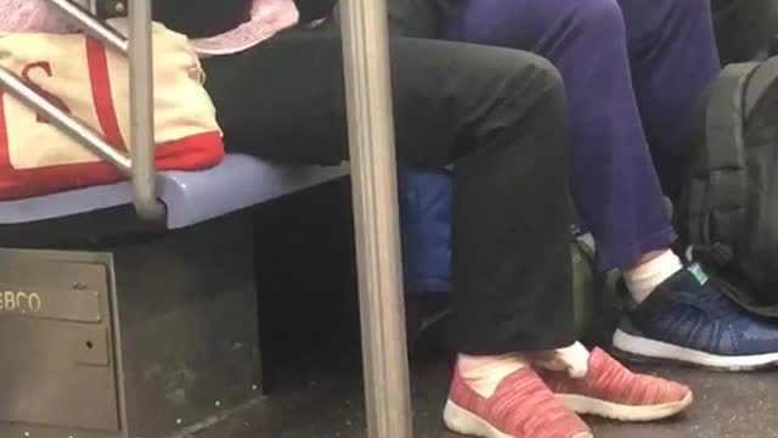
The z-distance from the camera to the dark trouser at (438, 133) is 3.02 m.
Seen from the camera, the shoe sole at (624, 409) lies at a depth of 3.12 m.
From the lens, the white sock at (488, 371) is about 3.04 m away.
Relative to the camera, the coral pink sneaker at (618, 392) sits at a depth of 3.12 m.
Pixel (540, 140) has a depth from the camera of 3.00 m.
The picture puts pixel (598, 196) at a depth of 3.27 m.
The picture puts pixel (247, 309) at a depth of 3.35 m.
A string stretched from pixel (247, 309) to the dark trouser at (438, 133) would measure 0.51 m.
